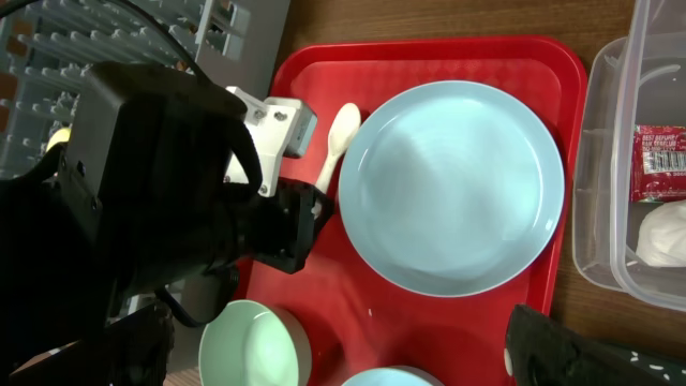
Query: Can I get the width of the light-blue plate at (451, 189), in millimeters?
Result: Something like 184 mm.
